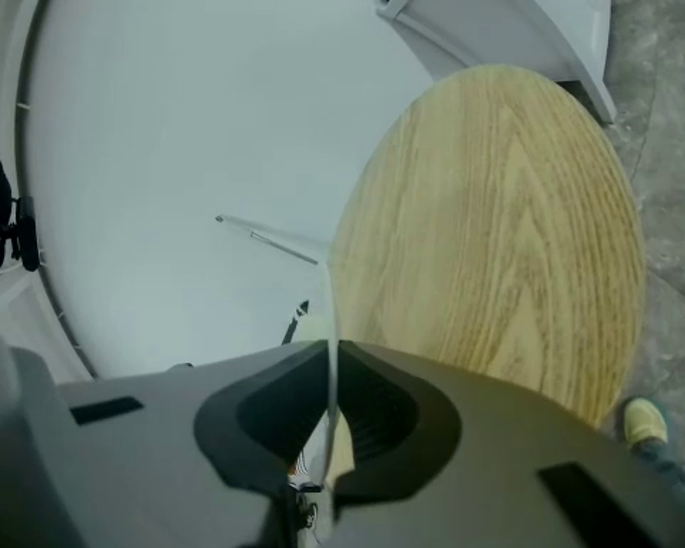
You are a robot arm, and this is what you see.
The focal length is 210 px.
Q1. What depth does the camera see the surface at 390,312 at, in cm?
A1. 22.9cm

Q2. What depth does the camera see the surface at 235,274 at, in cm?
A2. 103.3cm

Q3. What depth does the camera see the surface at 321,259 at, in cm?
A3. 102.7cm

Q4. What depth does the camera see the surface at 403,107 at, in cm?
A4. 66.5cm

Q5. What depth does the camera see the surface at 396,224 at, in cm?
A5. 26.4cm

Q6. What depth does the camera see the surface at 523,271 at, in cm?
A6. 10.5cm

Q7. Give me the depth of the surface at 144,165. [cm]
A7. 66.3cm

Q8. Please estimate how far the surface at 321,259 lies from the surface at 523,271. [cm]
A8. 94.8cm

